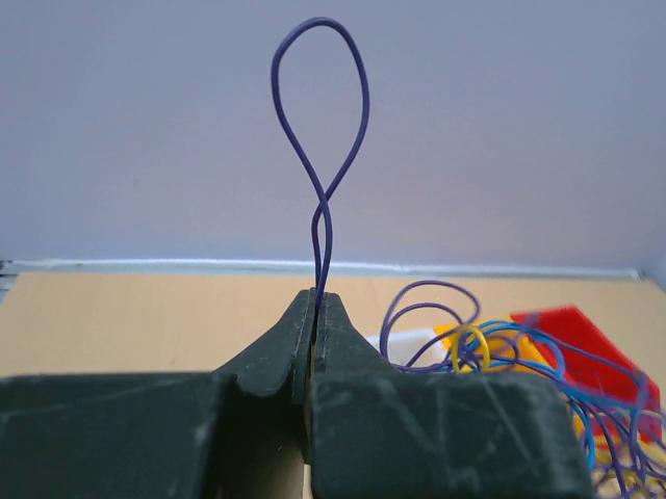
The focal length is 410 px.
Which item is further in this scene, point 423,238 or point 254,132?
point 423,238

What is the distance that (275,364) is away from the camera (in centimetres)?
8.1

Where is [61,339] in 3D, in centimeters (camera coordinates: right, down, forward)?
(-32.9, 10.1, 48.4)

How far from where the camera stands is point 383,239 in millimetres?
675

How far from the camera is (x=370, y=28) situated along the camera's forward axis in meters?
0.46

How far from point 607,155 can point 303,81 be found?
490mm

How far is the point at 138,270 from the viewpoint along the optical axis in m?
0.60

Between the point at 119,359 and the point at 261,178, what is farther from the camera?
the point at 261,178

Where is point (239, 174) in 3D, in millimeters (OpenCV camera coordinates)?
(-132, -111, 556)

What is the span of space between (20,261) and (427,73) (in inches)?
24.64

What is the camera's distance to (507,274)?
2.473ft

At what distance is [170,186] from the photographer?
1.810 ft

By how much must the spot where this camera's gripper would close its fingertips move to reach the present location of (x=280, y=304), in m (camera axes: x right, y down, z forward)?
(-0.075, 0.054, 0.441)

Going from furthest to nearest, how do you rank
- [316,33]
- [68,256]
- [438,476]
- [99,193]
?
[68,256] → [99,193] → [316,33] → [438,476]

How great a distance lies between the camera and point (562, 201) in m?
0.68

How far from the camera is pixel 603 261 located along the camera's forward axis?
0.80 metres

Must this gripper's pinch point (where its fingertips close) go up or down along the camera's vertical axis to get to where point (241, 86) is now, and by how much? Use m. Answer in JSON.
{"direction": "up", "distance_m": 0.217}

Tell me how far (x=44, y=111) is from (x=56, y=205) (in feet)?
0.43

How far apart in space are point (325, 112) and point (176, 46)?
185 millimetres

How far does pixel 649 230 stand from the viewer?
0.76 meters

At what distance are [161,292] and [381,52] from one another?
0.43 m

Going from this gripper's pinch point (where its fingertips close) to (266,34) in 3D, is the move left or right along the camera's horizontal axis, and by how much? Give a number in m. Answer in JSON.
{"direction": "left", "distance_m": 0.071}

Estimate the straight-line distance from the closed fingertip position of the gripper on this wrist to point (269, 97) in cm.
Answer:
41.1

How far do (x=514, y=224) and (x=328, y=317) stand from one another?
0.67m

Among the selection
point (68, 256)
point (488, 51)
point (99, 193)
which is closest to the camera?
point (488, 51)

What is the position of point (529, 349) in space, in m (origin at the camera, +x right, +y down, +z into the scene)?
(0.243, 0.119, 0.510)

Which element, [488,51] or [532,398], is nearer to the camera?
[532,398]
